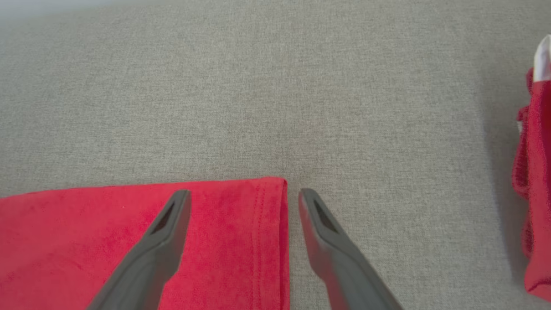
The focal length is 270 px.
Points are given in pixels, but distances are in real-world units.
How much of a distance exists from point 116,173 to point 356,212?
17.6 cm

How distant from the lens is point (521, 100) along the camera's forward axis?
0.683 ft

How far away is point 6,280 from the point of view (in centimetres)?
16.3

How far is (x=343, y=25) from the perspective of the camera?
0.245 meters

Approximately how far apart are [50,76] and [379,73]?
0.296 meters

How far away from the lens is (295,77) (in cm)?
22.3

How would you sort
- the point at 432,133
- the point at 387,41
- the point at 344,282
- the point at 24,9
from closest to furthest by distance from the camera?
1. the point at 344,282
2. the point at 432,133
3. the point at 387,41
4. the point at 24,9

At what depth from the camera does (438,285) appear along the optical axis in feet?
0.533

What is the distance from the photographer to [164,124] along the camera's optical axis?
8.33 inches

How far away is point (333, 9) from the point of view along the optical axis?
0.842 ft

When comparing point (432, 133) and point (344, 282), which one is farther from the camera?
point (432, 133)

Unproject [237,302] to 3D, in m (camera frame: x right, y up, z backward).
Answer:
(-0.022, -0.088, -0.157)

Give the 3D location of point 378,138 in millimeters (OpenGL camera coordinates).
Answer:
(72, 12, -198)

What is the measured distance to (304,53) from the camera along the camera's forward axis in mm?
233

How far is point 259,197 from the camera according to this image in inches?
6.88

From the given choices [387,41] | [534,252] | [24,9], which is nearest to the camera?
[534,252]

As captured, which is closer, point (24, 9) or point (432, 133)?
point (432, 133)

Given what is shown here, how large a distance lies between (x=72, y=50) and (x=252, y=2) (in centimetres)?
18.6

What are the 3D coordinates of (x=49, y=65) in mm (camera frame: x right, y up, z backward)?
(-222, 89, -250)

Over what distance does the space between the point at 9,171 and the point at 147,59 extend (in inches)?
5.91

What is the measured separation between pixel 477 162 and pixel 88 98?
0.304 meters

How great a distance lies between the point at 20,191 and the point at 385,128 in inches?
11.22

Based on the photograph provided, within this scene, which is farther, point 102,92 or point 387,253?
point 102,92
